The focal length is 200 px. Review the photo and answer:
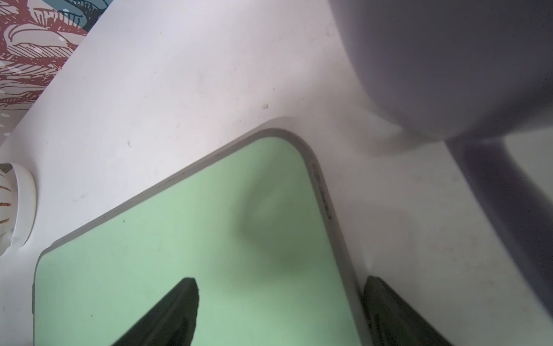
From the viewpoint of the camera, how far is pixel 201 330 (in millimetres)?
128

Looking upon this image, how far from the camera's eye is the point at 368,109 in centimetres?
10.2

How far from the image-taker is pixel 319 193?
0.107 meters

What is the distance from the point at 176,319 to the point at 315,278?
6.3 cm

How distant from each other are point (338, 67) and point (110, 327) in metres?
0.241

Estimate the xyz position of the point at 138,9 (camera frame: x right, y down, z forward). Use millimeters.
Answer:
(-140, -155, 209)

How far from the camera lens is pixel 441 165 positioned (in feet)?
0.286

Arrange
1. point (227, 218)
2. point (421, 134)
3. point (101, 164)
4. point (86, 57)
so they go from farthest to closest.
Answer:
point (86, 57) → point (101, 164) → point (227, 218) → point (421, 134)

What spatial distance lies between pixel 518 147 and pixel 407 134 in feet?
0.125

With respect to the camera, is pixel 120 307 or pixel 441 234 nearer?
pixel 441 234

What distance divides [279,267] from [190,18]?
7.45 inches

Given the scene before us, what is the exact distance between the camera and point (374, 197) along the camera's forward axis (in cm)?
9.7

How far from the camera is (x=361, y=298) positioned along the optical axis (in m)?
0.095

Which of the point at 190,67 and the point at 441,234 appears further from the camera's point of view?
the point at 190,67

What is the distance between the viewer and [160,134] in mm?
167

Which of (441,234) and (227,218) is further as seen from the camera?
(227,218)

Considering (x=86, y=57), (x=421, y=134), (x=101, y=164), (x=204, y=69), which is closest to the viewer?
(x=421, y=134)

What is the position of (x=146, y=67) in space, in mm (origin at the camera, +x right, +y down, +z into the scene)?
(-120, -90, 189)

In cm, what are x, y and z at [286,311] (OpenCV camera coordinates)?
(0.5, 6.8, 10.7)

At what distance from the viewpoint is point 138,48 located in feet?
0.658

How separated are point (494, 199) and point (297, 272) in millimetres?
89

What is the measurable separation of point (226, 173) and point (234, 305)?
0.074m

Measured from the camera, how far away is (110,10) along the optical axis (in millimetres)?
237
